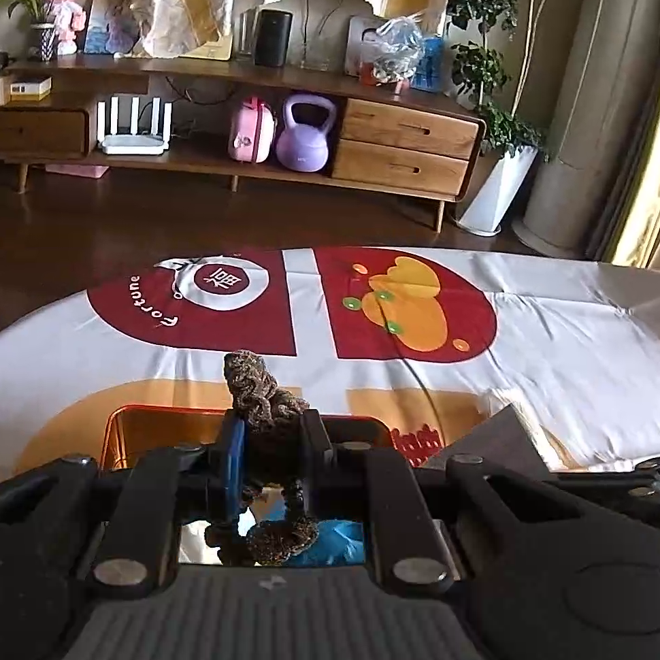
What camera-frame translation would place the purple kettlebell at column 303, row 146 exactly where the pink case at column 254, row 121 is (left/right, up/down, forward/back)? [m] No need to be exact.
0.16 metres left, 0.07 metres up, 0.04 metres back
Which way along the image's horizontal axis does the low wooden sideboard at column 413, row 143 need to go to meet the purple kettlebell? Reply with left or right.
Left
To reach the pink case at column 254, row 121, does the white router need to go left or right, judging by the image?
Right
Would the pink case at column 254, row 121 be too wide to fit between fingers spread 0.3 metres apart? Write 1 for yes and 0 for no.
0
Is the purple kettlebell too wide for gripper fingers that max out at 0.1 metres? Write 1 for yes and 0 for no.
1
